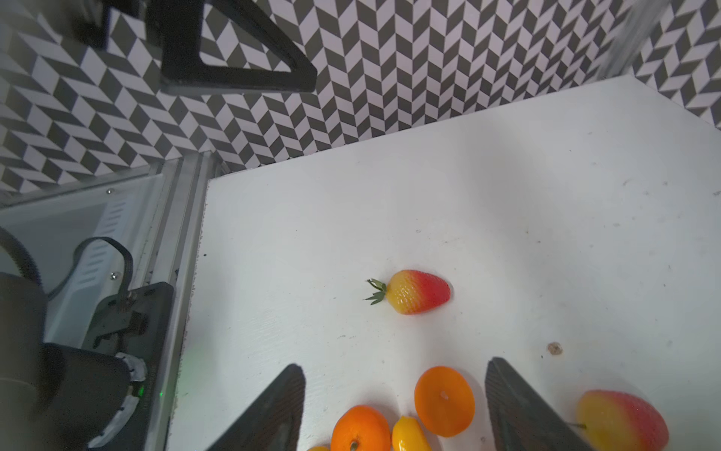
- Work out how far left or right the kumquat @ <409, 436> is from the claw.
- Right: 0.025 metres
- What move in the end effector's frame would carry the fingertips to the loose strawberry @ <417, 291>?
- Right: 0.042 metres; down: 0.066 metres; forward: 0.125 metres
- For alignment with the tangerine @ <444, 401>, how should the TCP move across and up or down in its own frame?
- Right: 0.055 metres; down: 0.108 metres
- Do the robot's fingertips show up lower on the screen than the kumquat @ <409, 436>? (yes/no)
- No
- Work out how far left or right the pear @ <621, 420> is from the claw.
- Right: 0.170 metres
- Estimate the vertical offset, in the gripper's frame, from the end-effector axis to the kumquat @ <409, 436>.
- Down: 0.115 metres
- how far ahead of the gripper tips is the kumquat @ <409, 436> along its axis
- Around 0.037 metres
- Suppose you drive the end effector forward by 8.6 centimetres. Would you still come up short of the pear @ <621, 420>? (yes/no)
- No
